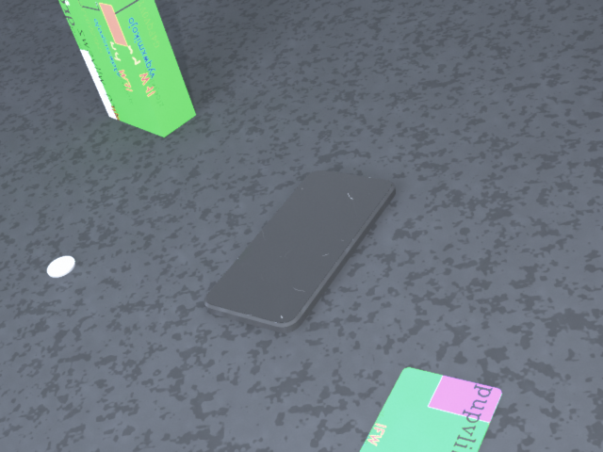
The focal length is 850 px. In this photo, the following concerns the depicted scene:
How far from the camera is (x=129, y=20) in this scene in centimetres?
66.4

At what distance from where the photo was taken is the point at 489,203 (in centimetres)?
55.2

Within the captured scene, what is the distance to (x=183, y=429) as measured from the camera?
0.464 metres

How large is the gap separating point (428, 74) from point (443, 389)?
33.1 cm

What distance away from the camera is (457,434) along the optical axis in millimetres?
419

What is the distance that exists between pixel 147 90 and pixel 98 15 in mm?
70

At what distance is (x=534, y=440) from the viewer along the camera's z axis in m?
0.408

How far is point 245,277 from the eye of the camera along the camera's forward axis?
540mm

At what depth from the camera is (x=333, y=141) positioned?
65.4 cm

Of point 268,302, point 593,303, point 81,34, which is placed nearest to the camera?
point 593,303

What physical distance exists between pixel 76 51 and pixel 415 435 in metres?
0.650

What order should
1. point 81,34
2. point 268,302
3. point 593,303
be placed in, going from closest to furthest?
point 593,303 → point 268,302 → point 81,34

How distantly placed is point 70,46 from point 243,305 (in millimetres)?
532

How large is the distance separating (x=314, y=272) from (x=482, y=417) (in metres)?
0.148

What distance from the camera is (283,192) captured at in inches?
24.30

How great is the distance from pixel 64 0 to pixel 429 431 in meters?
0.477

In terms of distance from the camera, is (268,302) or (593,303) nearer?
(593,303)

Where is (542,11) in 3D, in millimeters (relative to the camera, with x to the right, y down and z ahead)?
(206, -183, 735)

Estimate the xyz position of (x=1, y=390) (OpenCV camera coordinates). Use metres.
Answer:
(-0.186, 0.102, 0.524)

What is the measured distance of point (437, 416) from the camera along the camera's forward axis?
0.430 m

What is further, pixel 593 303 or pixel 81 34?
pixel 81 34

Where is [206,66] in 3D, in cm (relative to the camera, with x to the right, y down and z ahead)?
(-9.0, -15.3, 81.2)
